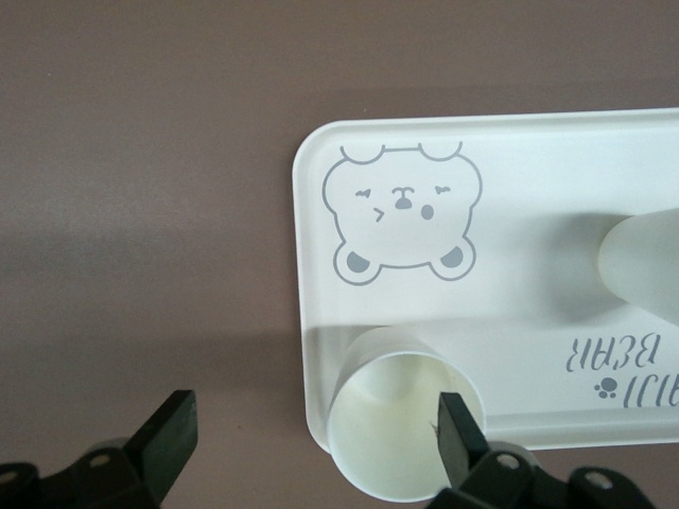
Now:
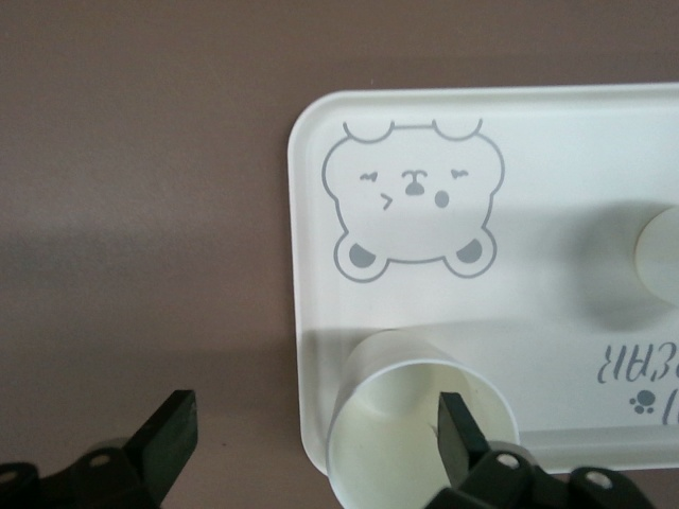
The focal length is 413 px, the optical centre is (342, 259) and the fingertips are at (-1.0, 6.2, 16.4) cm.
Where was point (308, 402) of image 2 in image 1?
[312, 390]
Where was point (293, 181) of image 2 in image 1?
[297, 199]
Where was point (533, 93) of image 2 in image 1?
[506, 120]
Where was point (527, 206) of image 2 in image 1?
[503, 217]
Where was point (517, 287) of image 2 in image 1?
[494, 289]
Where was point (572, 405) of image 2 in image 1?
[541, 391]
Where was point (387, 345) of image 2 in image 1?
[380, 339]
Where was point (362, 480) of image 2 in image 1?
[358, 453]
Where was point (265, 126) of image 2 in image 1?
[272, 150]
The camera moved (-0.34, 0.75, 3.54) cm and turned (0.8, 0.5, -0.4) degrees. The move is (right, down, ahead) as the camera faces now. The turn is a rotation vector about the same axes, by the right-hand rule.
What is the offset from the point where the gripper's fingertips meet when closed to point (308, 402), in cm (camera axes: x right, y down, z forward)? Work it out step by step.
Same point in image 1: (312, 390)
Lens distortion: small
Without the rotation = (312, 390) rotated by (-0.8, -0.5, 0.4) degrees = (307, 396)
Disparity in y = 396 - 402 = -6 px, too small to triangulate
Estimated depth ≈ 23.9 cm
Right of the camera = (x - centre x) × depth / focal length = (308 - 342) × 23.9 / 413 = -2.0 cm
Down from the camera = (y - centre y) × depth / focal length = (402 - 259) × 23.9 / 413 = 8.3 cm
From the fingertips = (right, down, depth) - fingertips = (-2.0, 8.3, 23.9) - (-1.0, 6.2, 16.4) = (-1.0, 2.1, 7.5) cm
Would the fingertips close on that exact spot? no
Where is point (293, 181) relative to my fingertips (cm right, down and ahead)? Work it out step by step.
Same point in image 1: (297, 199)
Lens distortion: small
Without the rotation = (297, 199) rotated by (-0.8, -0.5, 0.4) degrees = (294, 204)
Disparity in y = 204 - 181 = 23 px
Pixels from centre = 204 - 259 = -55 px
Depth = (focal length × move down - pixels from centre × move ahead) / disparity = (413 × 0.75 - (-55) × 3.54) / 23 = (309.75 - (-194.7)) / 23 = 504.45 / 23 = 21.9 cm
Right of the camera = (x - centre x) × depth / focal length = (293 - 342) × 21.9 / 413 = -2.6 cm
Down from the camera = (y - centre y) × depth / focal length = (181 - 259) × 21.9 / 413 = -4.1 cm
From the fingertips = (right, down, depth) - fingertips = (-2.6, -4.1, 21.9) - (-1.0, 6.2, 16.4) = (-1.6, -10.3, 5.5) cm
Would the fingertips close on that exact spot? no
